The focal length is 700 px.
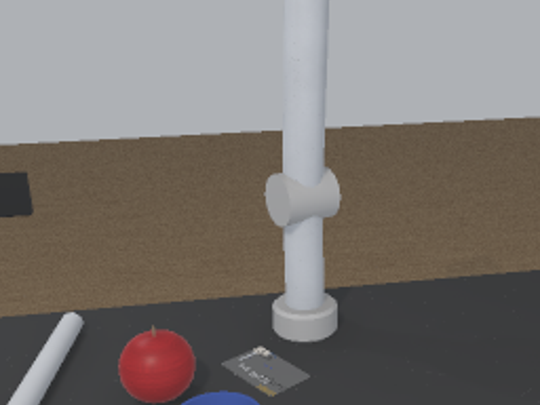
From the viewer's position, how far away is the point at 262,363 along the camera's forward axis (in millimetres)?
740

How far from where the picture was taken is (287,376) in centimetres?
71.3

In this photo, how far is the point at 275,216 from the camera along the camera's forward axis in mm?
761

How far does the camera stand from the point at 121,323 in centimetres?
84.6
